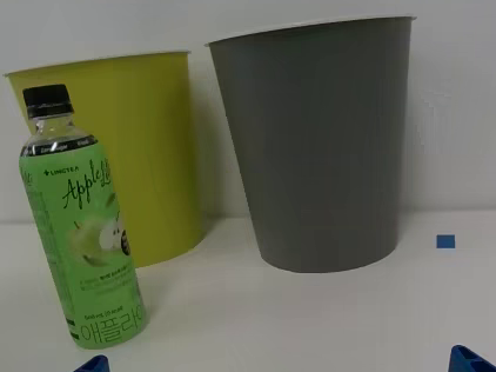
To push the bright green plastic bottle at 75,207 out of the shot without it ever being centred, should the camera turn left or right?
right
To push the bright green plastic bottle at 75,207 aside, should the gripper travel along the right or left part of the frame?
left
